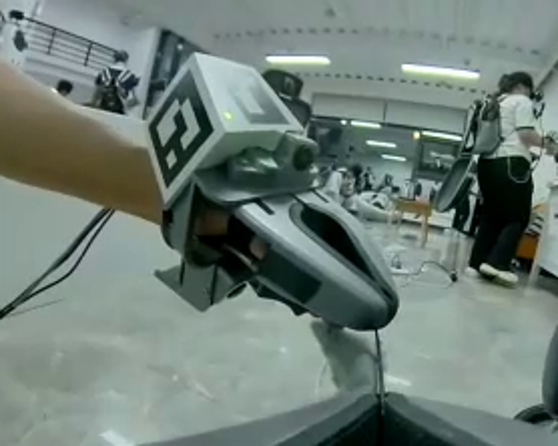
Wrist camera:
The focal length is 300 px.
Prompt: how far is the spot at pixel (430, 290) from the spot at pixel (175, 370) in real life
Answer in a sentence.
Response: The segment joining the spot at pixel (175, 370) and the spot at pixel (430, 290) has a length of 1.19 m.

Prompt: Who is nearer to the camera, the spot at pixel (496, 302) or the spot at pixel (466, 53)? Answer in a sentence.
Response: Out of the spot at pixel (496, 302) and the spot at pixel (466, 53), closest to the camera is the spot at pixel (496, 302).

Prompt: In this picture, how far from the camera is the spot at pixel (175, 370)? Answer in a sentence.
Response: The z-distance from the camera to the spot at pixel (175, 370) is 0.65 m.

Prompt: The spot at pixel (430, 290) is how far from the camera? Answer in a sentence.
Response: The camera depth at the spot at pixel (430, 290) is 1.34 m.

